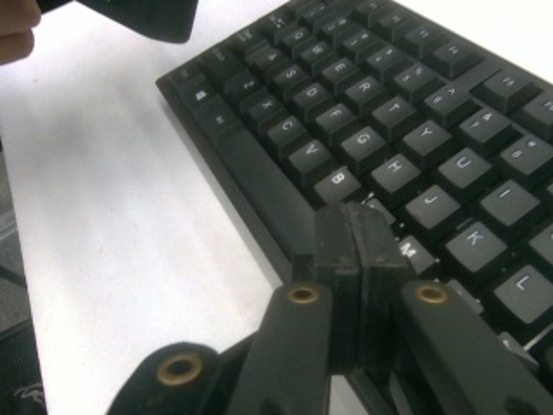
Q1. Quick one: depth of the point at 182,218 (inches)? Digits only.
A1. 6.9

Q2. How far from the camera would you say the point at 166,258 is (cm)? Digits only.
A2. 16.5

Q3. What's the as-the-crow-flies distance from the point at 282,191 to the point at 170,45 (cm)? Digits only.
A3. 16.9

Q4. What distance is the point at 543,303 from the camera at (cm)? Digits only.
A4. 9.5

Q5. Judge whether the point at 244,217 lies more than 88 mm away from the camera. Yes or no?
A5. yes

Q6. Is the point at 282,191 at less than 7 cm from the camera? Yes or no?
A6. no

